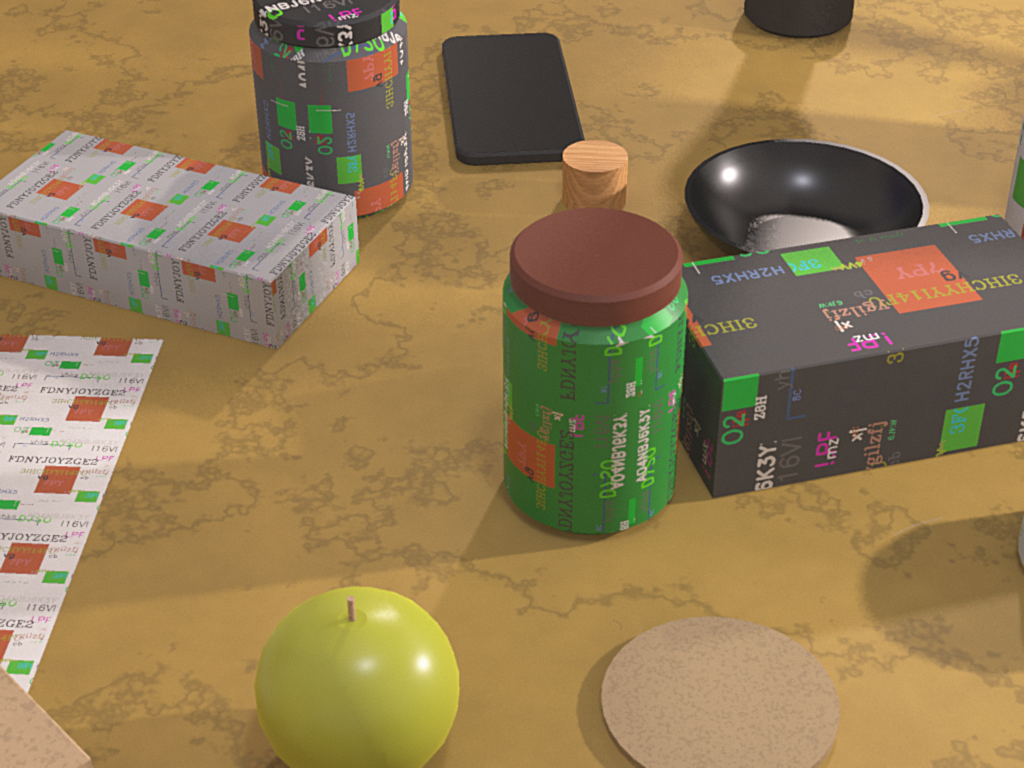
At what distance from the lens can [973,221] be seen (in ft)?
2.816

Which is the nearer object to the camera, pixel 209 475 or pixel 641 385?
pixel 641 385

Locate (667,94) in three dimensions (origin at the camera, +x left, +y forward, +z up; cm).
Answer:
(-9.6, 110.4, 17.8)

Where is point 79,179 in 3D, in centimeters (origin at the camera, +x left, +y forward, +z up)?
(22.7, 94.1, 10.7)

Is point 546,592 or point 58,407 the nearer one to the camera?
point 546,592

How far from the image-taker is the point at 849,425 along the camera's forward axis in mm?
792

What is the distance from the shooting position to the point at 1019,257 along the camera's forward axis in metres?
0.833

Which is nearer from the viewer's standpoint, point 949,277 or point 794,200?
point 949,277

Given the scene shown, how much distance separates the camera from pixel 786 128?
1.069 meters

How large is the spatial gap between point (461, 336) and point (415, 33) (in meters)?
0.346

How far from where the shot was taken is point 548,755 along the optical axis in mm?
677

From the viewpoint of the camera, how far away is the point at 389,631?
2.083 feet

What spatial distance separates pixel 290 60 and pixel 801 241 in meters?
0.286

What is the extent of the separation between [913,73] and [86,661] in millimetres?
662

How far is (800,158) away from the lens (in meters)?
0.993

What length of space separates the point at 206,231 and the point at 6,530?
0.196 meters

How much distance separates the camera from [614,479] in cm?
75.2

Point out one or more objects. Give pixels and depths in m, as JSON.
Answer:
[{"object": "cylinder", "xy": [594, 175], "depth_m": 0.973}]
